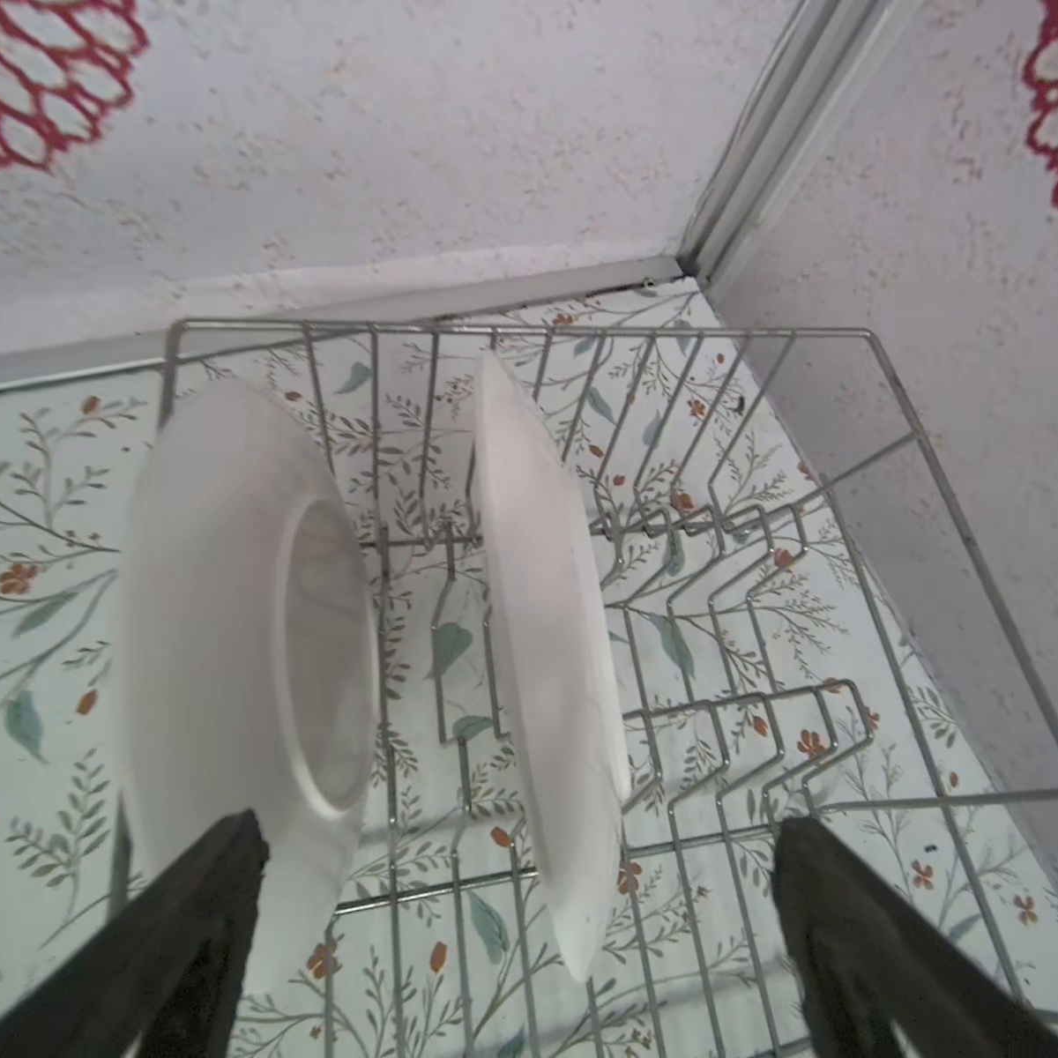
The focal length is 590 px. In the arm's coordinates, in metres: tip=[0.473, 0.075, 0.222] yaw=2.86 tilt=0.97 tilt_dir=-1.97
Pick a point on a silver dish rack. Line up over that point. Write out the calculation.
Silver dish rack: pixel (754, 538)
Where the gripper would land: (442, 856)
Gap right in the image: about 0.191 m
Gap up in the image: about 0.169 m
Image right, in the arm's axes = (cos(yaw), sin(yaw)) = (cos(2.86), sin(2.86)) = (-0.961, 0.278)
Image up, in the arm's axes = (-sin(yaw), cos(yaw)) = (-0.278, -0.961)
Move = gap right * image right + gap up * image up = 0.191 * (-0.961, 0.278) + 0.169 * (-0.278, -0.961) = (-0.231, -0.109) m
New position = tip + move = (0.473, 0.075) + (-0.231, -0.109) = (0.242, -0.034) m
Distance to move = sqrt((-0.231)^2 + (-0.109)^2) = 0.255 m
Already lined up (within 0.02 m)? 0.255 >= 0.02, so no
